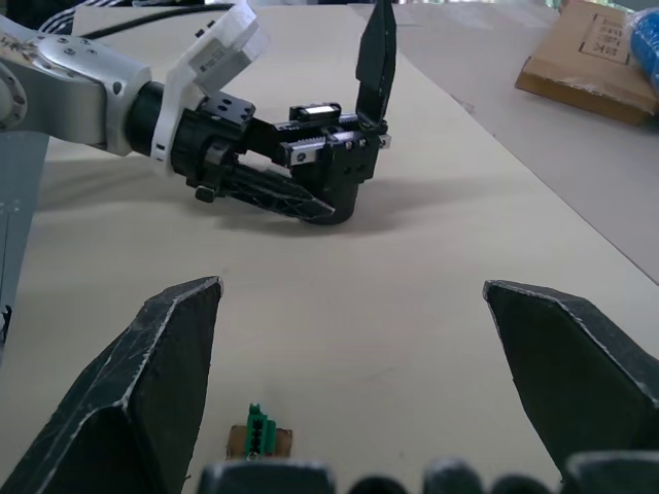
Identify whichever of pixel [322, 141] and pixel [224, 200] lies farther from the camera. Answer: pixel [224, 200]
Estimate how far from the lens pixel [375, 78] is. (Unit: centimetres) Round it. Digits only. Answer: 24
Tell which is farther away: pixel [127, 92] or pixel [409, 187]. Answer: pixel [409, 187]
How far into the scene is pixel [74, 224], counting from the camera? (Unit: centimetres) Round it. Digits only. Answer: 25
How distant is pixel [74, 224] from pixel [275, 147]? (Unit: centimetres) Round it. Digits only. Answer: 14
